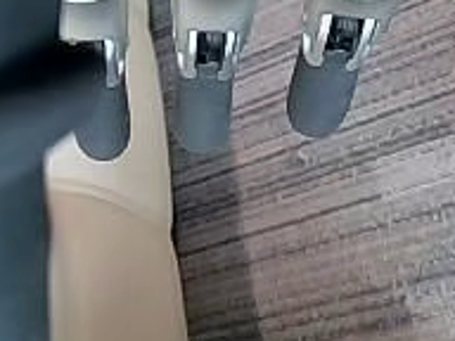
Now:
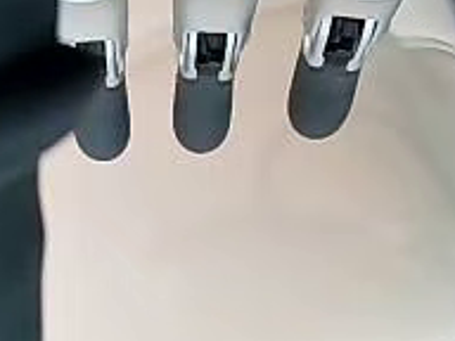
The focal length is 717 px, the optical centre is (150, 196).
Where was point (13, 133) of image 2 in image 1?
on the gripper
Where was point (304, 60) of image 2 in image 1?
on the gripper
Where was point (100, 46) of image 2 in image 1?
on the gripper
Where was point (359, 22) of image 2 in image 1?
on the gripper
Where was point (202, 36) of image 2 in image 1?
on the gripper
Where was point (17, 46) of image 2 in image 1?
on the gripper
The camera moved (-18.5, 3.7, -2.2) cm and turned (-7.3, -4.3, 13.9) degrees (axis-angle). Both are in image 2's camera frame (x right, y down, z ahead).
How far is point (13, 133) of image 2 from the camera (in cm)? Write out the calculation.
Same point in image 1: it moves with the camera, so can't triangulate
Depth by eye ≈ 6.1 cm
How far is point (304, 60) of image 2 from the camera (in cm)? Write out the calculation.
Same point in image 1: it moves with the camera, so can't triangulate
Depth by eye ≈ 16.1 cm
